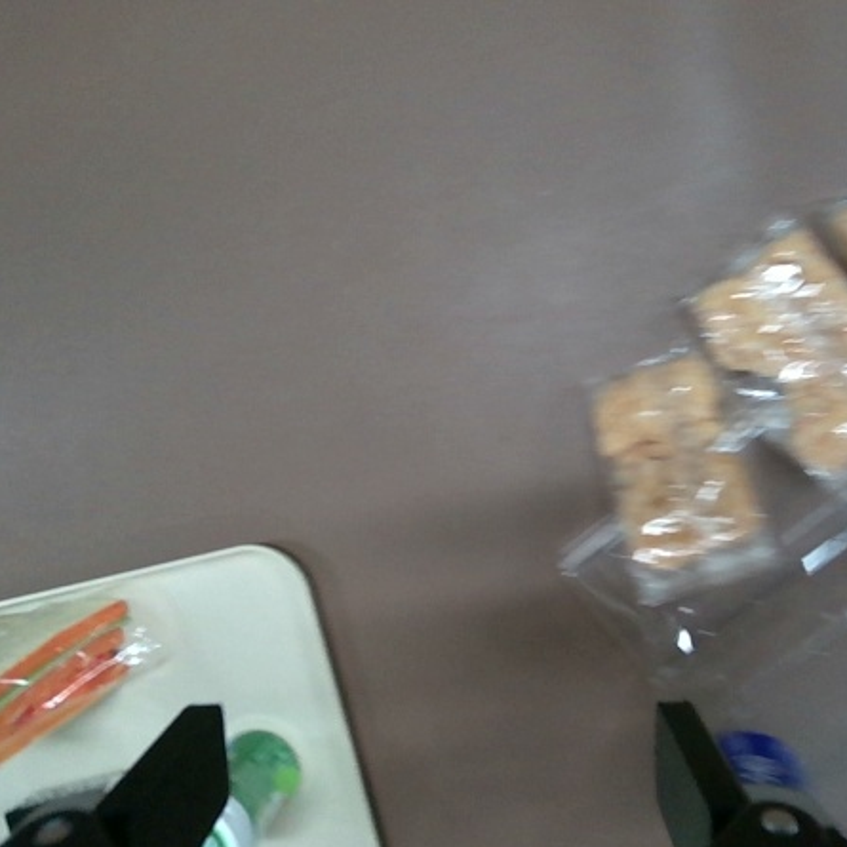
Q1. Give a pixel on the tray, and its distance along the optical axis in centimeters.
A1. <229, 640>, 44cm

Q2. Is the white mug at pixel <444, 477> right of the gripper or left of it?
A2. Not in the image.

